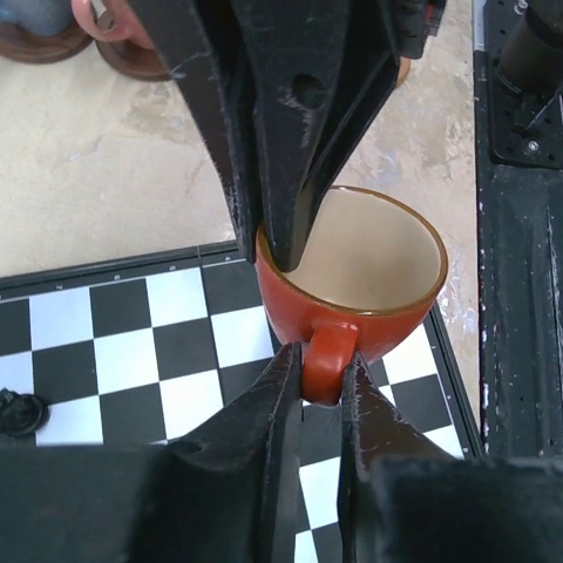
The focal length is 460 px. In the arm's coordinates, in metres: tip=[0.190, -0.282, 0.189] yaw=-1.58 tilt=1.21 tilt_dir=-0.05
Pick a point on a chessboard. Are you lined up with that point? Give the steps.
Chessboard: pixel (136, 346)
Spot straight below the gripper: (323, 360)
Error right in the image ≈ -0.107 m
Error up in the image ≈ 0.037 m
Image right, in the arm's axes = (cos(yaw), sin(yaw)) = (cos(-1.58), sin(-1.58)) = (-0.009, -1.000)
Image up, in the arm's axes = (-sin(yaw), cos(yaw)) = (1.000, -0.009)
Move = error right × image right + error up × image up = -0.107 × (-0.009, -1.000) + 0.037 × (1.000, -0.009) = (0.038, 0.107) m
New position = tip + move = (0.190, -0.282) + (0.038, 0.107) = (0.228, -0.175) m
Length of the move = √(0.038² + 0.107²) = 0.114 m
Lined up (within 0.02 m)? 0.114 ≥ 0.02, so no
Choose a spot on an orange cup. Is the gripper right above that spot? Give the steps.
Orange cup: pixel (368, 278)
Spot straight below the gripper: (323, 360)
Error right in the image ≈ 0.018 m
Error up in the image ≈ 0.034 m
Image right, in the arm's axes = (cos(yaw), sin(yaw)) = (cos(-1.58), sin(-1.58)) = (-0.009, -1.000)
Image up, in the arm's axes = (-sin(yaw), cos(yaw)) = (1.000, -0.009)
Move = error right × image right + error up × image up = 0.018 × (-0.009, -1.000) + 0.034 × (1.000, -0.009) = (0.034, -0.018) m
New position = tip + move = (0.190, -0.282) + (0.034, -0.018) = (0.224, -0.300) m
Length of the move = √(0.034² + (-0.018)²) = 0.038 m
Lined up (within 0.02 m)? 0.038 ≥ 0.02, so no
